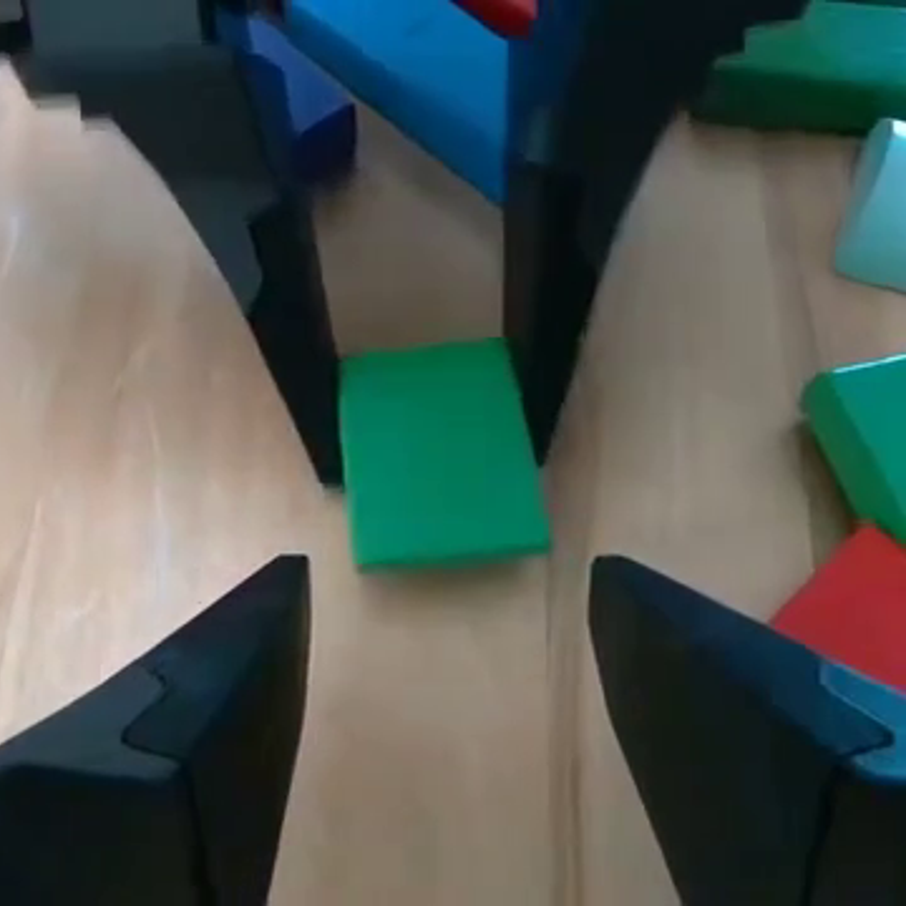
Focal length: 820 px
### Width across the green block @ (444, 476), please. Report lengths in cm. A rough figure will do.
3 cm

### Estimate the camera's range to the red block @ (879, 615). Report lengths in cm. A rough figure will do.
12 cm

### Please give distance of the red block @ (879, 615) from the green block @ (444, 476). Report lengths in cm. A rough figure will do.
7 cm

